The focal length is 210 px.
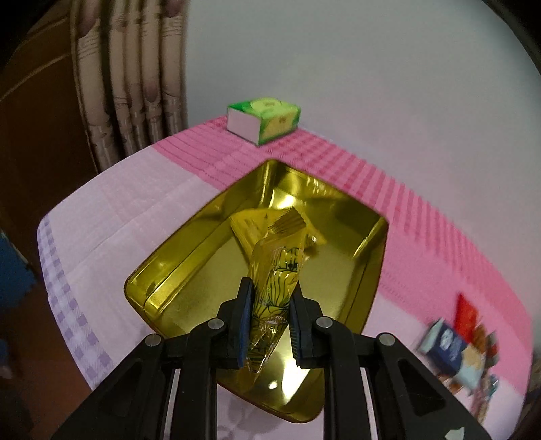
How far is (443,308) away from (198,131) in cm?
55.9

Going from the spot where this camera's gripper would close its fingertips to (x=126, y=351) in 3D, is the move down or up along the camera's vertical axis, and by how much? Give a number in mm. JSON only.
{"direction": "down", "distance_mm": 75}

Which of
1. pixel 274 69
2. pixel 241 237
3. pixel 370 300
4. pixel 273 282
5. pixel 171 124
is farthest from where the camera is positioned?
pixel 171 124

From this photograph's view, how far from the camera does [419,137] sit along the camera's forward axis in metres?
0.312

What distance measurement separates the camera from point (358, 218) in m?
0.250

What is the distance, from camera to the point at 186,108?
65.9cm

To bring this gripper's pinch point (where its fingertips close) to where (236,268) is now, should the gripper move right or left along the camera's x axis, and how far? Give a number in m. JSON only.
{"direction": "left", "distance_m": 0.038}

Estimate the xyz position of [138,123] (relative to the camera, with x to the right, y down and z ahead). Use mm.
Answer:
(-499, -401, 579)

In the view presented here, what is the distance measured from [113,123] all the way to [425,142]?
3.061 feet

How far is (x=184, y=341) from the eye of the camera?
6.5 centimetres

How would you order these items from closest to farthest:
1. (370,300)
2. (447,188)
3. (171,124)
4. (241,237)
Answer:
1. (370,300)
2. (241,237)
3. (447,188)
4. (171,124)

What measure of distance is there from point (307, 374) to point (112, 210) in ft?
1.044

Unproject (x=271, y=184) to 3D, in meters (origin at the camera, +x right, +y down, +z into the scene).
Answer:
(-0.001, -0.064, 0.281)

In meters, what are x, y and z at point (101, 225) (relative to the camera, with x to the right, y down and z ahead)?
(-0.236, -0.006, 0.216)

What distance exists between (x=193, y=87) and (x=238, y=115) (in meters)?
0.416

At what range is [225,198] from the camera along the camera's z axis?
0.213m

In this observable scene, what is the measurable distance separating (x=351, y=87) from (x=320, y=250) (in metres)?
0.355

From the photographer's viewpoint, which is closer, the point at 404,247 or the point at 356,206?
the point at 356,206

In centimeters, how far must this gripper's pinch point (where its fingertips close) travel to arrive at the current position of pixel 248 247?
8.1

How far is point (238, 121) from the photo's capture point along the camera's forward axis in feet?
1.193

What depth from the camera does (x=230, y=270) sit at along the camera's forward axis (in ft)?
0.675

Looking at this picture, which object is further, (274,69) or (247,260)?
(274,69)

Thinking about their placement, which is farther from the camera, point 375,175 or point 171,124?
point 171,124

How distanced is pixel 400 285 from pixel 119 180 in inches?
18.17

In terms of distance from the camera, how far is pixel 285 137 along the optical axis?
1.363 feet

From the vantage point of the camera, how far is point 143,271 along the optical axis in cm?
14.0

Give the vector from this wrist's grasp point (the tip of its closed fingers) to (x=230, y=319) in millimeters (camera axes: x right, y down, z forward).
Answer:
(-18, -1, -52)
